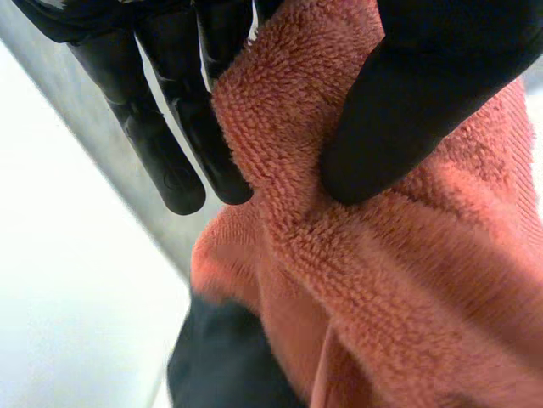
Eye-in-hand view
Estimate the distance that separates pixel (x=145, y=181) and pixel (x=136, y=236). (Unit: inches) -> 3.7 inches
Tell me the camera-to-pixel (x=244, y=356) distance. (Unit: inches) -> 8.3 inches
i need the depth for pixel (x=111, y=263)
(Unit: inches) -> 19.8 inches
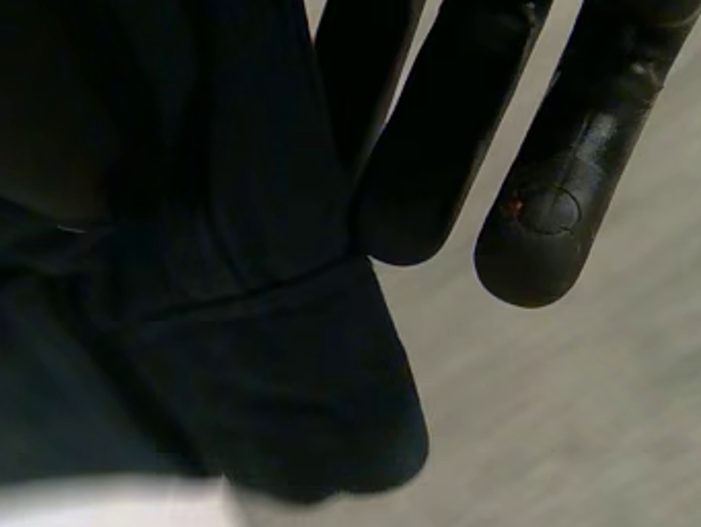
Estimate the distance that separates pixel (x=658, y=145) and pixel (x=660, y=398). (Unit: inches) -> 7.7 inches
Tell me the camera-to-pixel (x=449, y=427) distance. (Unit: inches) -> 26.6 inches
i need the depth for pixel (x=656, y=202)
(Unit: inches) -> 25.5 inches
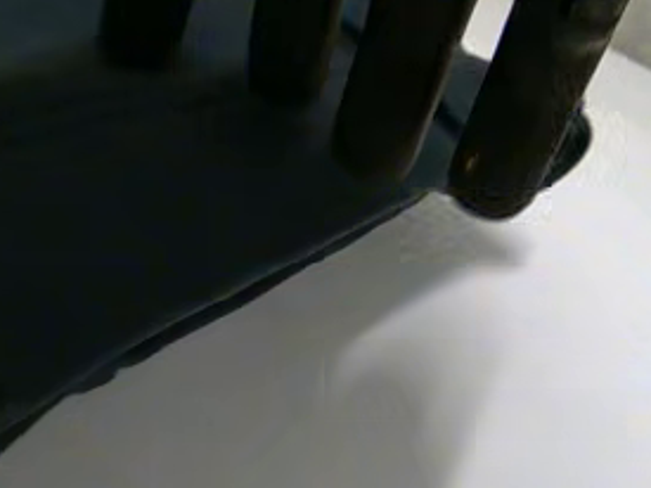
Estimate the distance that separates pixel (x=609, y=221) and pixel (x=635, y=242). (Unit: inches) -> 0.5 inches
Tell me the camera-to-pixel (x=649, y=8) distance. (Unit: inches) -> 24.0 inches
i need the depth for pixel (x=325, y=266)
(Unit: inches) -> 8.7 inches
